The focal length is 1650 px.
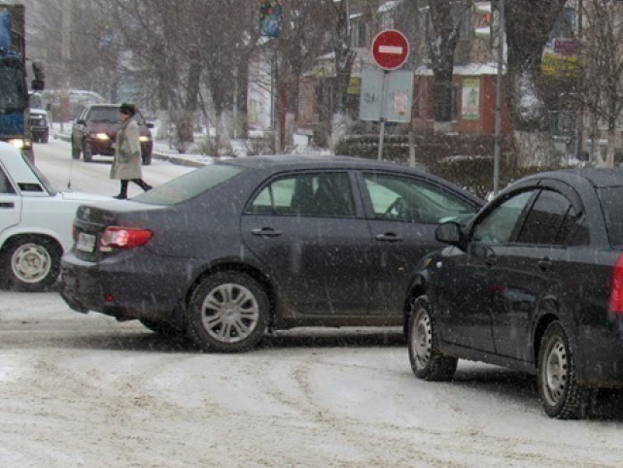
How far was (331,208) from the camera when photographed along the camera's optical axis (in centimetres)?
1265

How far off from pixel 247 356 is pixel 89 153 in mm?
38633

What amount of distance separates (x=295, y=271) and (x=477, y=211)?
1.64 meters

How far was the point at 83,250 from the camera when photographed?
1254cm

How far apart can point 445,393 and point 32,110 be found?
61181 millimetres

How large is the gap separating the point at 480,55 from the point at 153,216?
199ft

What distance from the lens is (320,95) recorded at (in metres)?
63.7

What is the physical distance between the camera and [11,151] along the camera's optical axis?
16530 mm

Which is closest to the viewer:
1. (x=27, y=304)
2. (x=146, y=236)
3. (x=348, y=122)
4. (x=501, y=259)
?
(x=501, y=259)

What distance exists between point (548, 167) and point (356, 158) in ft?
77.2

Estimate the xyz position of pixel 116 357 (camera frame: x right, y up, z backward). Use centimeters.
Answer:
(-140, -89, -1183)

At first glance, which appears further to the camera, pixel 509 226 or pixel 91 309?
pixel 91 309

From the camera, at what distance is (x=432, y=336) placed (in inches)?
429

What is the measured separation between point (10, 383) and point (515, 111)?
30311 millimetres

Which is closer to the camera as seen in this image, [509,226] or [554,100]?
[509,226]

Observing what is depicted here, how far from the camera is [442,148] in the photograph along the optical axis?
4061cm

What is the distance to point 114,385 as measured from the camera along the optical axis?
409 inches

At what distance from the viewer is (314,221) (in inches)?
492

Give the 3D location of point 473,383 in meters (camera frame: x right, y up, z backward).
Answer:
(1.09, -1.00, -11.03)

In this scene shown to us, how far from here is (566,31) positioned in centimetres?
3739

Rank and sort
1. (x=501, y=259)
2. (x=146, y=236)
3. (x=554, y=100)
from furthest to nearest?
(x=554, y=100)
(x=146, y=236)
(x=501, y=259)

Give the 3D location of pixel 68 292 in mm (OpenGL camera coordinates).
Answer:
(-1857, -449, -12576)

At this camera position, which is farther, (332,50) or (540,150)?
(332,50)
